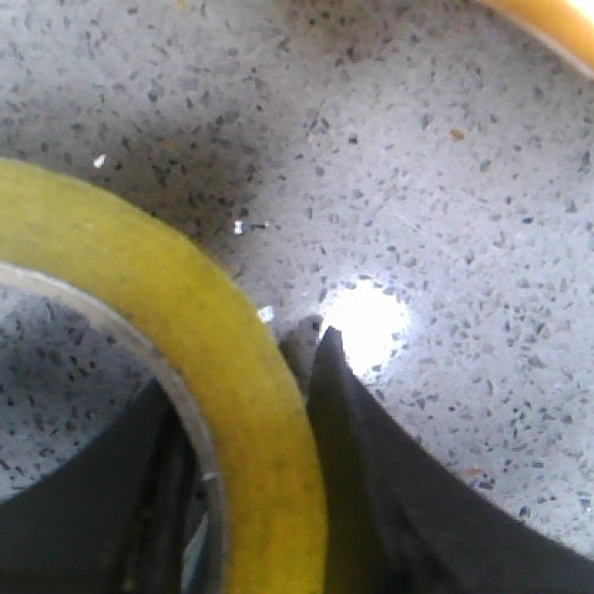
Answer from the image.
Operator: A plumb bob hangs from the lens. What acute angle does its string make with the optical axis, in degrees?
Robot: 5
